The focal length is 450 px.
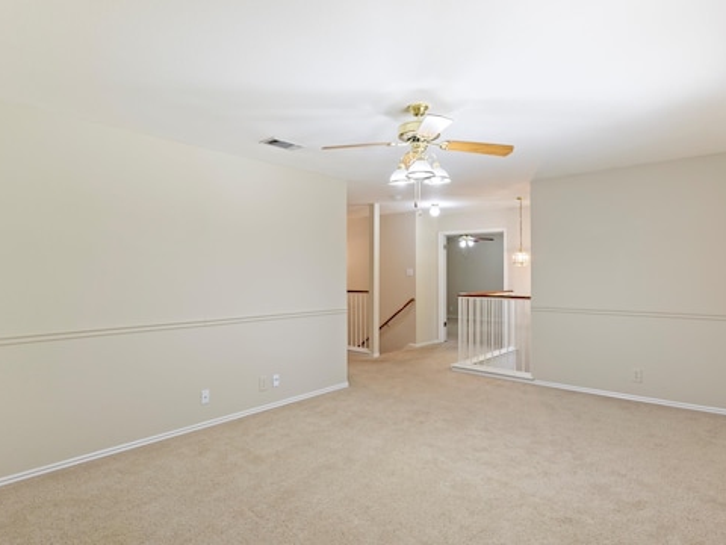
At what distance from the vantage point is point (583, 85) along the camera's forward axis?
2560mm

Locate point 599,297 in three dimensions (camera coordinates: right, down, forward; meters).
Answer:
(2.54, 0.27, 4.80)

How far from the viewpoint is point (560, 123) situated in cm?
321

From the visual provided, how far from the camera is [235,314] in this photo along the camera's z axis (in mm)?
4098

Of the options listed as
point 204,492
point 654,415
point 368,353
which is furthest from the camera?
point 368,353

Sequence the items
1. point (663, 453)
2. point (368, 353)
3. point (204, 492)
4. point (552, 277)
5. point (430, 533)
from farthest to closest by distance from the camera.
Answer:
point (368, 353)
point (552, 277)
point (663, 453)
point (204, 492)
point (430, 533)

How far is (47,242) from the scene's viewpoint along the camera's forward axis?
300cm

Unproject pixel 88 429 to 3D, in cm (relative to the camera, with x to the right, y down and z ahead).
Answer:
(-192, 109, 316)

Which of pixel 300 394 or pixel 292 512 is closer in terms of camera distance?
pixel 292 512

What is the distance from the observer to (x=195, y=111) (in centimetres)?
298

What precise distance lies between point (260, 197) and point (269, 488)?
2599mm

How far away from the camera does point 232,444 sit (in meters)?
3.41

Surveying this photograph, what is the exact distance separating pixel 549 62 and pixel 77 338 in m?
3.40

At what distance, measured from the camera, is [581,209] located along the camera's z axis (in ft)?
16.1

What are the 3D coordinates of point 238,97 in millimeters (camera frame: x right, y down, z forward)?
(-762, -1068, 2752)

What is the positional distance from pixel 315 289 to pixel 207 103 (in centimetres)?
242

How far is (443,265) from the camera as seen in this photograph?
833 cm

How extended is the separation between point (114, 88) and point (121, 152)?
81 cm

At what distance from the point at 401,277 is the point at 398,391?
3408 mm

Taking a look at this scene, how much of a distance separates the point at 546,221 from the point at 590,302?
102cm

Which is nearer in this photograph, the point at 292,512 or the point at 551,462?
the point at 292,512

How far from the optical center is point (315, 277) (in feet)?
16.0

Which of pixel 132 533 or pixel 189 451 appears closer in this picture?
pixel 132 533
